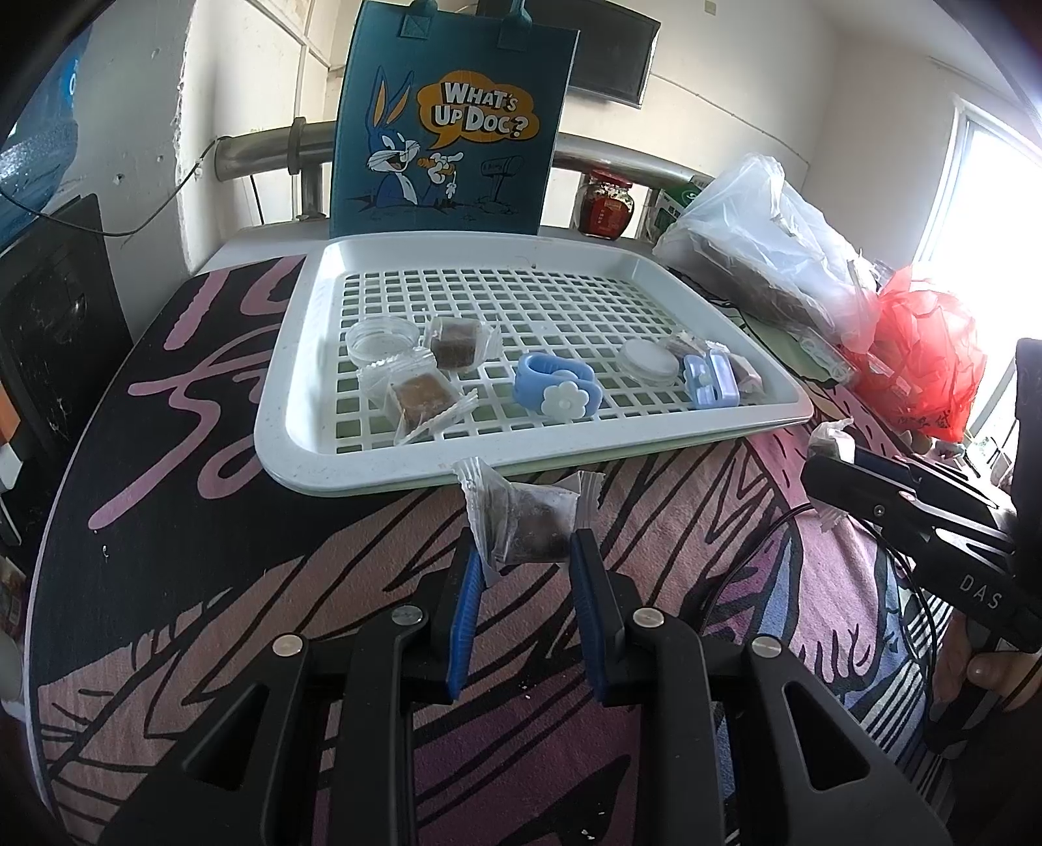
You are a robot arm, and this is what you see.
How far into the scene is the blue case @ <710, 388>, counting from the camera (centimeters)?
21.4
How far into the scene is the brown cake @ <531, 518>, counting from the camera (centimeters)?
11.8
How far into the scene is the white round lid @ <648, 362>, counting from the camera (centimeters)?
23.1
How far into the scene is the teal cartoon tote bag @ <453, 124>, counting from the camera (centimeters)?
34.5
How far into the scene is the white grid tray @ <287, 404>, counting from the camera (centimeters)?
13.4
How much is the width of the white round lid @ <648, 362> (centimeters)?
3.9
